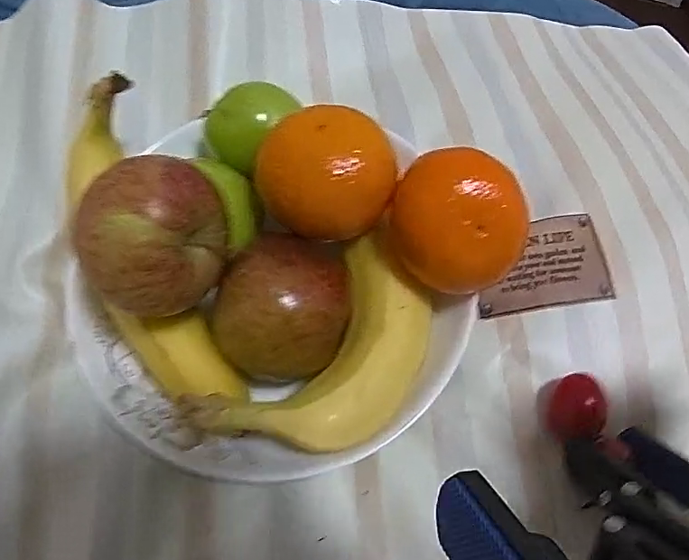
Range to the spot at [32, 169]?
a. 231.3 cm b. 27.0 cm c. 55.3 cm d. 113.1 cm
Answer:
b.
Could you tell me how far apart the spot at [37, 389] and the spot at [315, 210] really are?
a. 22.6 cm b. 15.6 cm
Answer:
b.
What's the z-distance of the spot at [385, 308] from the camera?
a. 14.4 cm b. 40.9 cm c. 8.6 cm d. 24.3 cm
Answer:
d.
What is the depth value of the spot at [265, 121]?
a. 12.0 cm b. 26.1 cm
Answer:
b.
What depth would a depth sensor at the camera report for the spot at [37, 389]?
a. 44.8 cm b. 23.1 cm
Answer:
b.
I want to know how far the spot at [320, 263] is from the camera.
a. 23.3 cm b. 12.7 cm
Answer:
a.
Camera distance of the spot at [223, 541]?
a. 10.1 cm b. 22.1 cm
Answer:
b.
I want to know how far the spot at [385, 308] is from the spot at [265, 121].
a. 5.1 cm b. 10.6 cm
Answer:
b.
